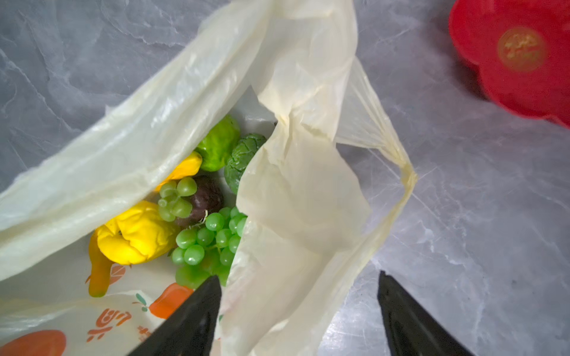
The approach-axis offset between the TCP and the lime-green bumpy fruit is 14.8 centimetres.
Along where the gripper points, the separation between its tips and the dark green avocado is 14.5 centimetres.
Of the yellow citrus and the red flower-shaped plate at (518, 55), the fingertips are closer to the yellow citrus.
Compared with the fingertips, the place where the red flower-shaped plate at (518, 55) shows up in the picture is higher.
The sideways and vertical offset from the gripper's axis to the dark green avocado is 5.7 centimetres to the left and 0.1 centimetres up.
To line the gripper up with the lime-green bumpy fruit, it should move 8.4 centimetres to the left and 1.2 centimetres up.
